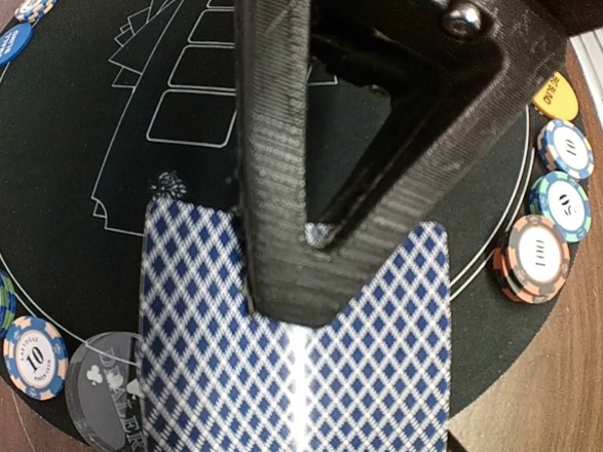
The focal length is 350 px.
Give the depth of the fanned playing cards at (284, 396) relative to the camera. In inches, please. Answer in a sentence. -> Judging by eye, the fanned playing cards at (284, 396) is 2.0 inches from the camera.
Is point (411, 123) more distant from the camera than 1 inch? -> yep
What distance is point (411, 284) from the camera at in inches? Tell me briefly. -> In camera coordinates, point (411, 284) has a depth of 2.5 inches.
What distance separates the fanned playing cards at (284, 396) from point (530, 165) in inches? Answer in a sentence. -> Measured point to point, the fanned playing cards at (284, 396) and point (530, 165) are 7.2 inches apart.
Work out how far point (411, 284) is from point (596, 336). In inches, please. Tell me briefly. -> distance from point (411, 284) to point (596, 336) is roughly 6.7 inches
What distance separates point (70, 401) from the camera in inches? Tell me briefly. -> The distance from the camera to point (70, 401) is 4.7 inches.
